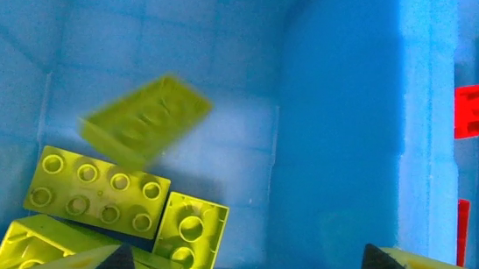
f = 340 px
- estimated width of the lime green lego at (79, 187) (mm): 30
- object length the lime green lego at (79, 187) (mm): 62
